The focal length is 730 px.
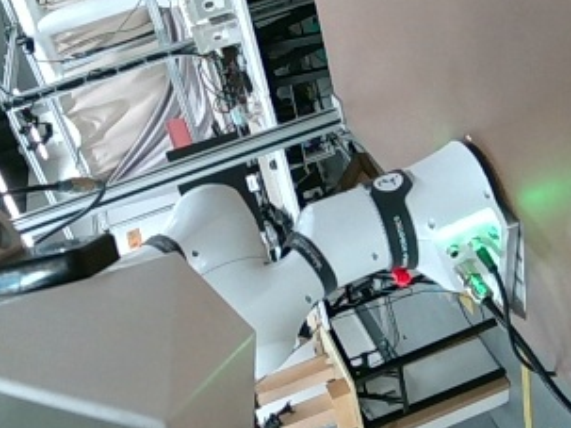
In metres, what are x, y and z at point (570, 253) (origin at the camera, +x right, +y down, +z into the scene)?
(0.308, 0.043, 0.789)

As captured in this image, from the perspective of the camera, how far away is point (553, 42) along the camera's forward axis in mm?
672

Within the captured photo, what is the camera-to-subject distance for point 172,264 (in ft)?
0.659

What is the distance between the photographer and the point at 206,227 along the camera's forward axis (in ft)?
2.964

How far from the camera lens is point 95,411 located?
123 millimetres

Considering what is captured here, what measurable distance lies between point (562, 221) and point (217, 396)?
709 millimetres

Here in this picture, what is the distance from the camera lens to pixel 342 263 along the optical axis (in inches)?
36.85

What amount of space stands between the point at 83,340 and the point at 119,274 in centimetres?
4.4

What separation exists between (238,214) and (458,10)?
36.4cm

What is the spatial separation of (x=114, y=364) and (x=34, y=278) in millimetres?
80

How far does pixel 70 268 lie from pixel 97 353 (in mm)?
68

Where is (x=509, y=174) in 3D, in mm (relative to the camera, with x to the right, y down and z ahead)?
(269, -48, 873)

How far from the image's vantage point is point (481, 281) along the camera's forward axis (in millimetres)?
954

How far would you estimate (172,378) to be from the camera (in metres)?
0.137

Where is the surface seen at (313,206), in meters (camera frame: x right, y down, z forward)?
(0.038, -0.010, 0.972)

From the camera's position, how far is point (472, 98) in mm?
903

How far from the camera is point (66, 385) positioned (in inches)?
5.03
